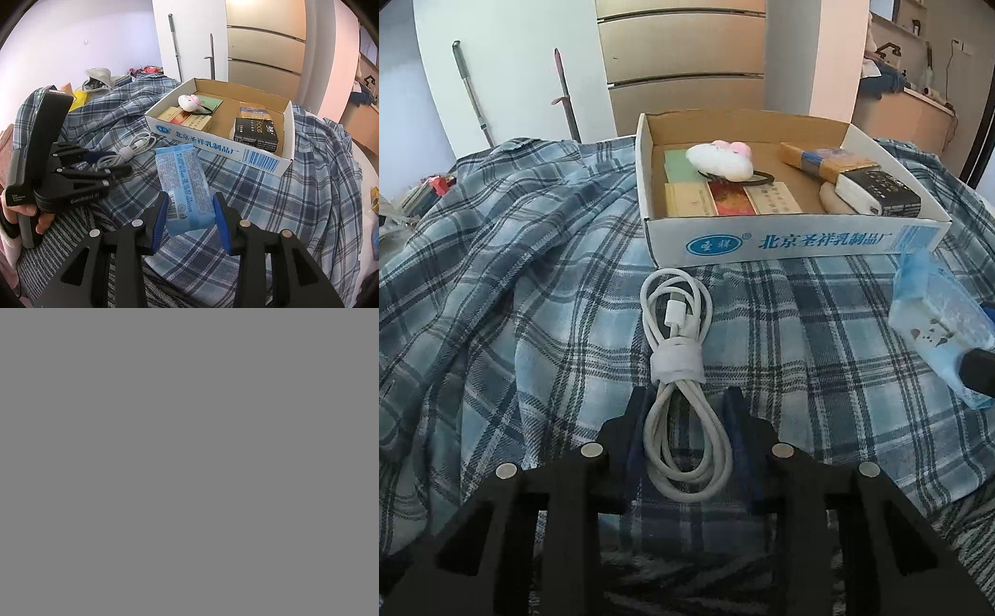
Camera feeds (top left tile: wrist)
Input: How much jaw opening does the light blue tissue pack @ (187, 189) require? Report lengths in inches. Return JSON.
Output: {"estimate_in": 1.3}
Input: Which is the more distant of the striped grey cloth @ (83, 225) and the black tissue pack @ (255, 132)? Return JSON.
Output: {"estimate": "black tissue pack"}
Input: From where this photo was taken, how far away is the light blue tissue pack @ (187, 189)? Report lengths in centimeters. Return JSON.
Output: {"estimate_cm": 11.5}
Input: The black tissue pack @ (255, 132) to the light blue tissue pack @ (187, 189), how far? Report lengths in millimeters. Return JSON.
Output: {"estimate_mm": 127}
